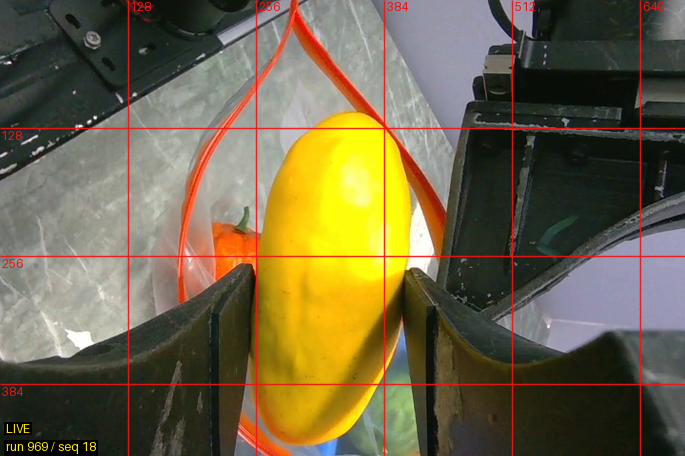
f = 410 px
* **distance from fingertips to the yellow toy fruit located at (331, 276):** 2.5 cm
